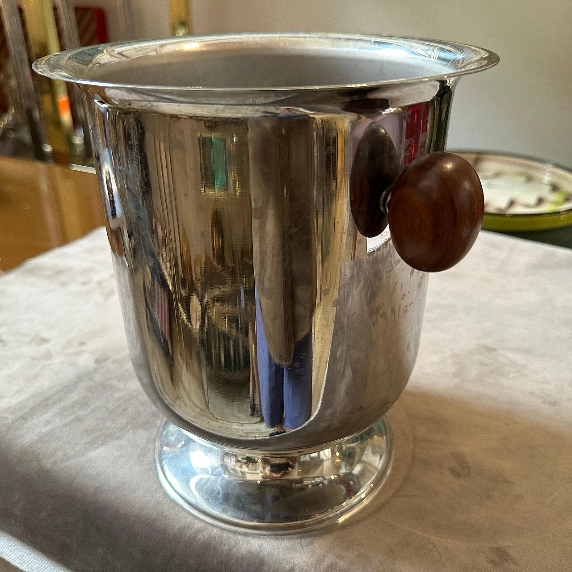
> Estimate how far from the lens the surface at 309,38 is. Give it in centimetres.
Maybe 45.9 centimetres.
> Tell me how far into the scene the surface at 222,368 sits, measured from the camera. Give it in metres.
Approximately 0.397 metres.
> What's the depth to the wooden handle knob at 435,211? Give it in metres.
I'd say 0.340 metres.
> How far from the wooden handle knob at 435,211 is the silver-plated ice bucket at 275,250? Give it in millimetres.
Roughly 71 millimetres.
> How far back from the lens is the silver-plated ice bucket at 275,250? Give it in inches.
It's roughly 14.4 inches from the lens.
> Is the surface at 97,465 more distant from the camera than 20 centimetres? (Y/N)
Y
